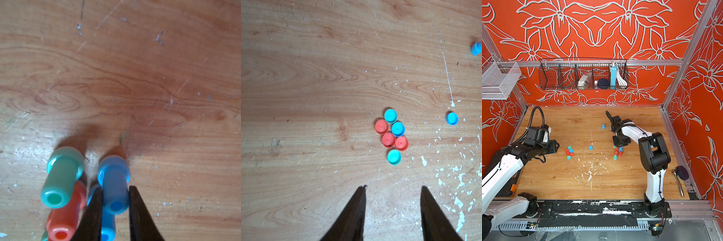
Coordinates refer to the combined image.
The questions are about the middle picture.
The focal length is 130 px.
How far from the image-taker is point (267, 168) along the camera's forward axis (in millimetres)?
244

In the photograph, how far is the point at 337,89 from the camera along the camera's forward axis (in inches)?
10.40

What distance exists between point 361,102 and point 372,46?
116 millimetres

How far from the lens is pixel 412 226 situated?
0.781 feet

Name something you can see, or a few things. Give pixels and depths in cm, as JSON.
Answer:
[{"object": "loose caps", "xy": [391, 135], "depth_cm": 25.3}, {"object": "lone blue cap", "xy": [452, 118], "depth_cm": 26.5}]

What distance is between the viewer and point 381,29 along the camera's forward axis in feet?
0.934

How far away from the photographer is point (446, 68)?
282 mm

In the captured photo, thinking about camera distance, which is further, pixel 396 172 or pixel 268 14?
pixel 268 14

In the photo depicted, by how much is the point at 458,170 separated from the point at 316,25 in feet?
1.298

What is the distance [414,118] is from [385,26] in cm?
19.7

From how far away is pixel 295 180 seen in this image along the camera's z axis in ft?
0.797

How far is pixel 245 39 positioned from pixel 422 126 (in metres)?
0.341

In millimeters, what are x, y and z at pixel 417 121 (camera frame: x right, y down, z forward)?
(118, 2, 263)

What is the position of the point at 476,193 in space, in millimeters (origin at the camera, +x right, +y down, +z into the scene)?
(249, 149, 249)

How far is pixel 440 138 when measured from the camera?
0.856ft

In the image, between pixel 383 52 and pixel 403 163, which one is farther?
pixel 383 52

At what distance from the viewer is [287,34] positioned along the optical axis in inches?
10.71
